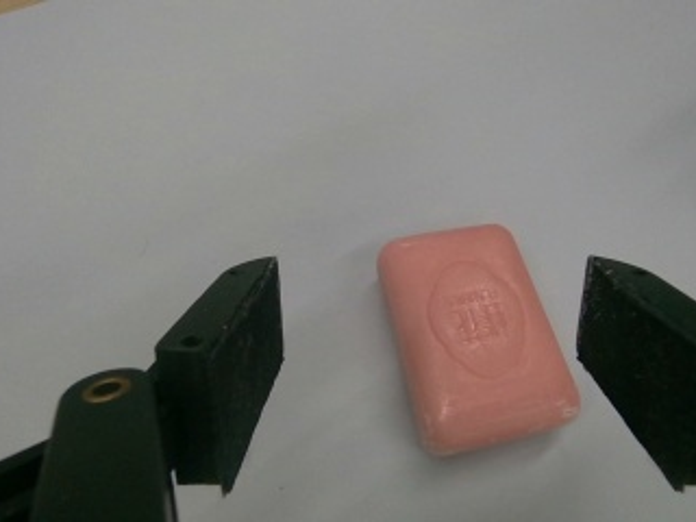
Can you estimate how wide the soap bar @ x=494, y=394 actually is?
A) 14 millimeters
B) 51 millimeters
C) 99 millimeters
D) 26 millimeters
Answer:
B)
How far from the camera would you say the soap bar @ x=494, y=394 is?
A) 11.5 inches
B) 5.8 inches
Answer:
B)
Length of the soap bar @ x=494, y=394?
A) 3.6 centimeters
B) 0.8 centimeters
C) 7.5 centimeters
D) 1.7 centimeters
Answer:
C)
